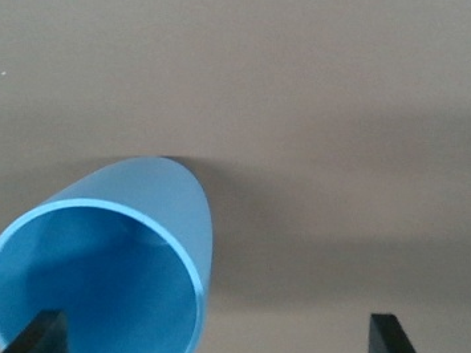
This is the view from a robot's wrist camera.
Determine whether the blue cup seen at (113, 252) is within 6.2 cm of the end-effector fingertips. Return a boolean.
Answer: False
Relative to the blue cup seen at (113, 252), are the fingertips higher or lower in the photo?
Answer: Lower
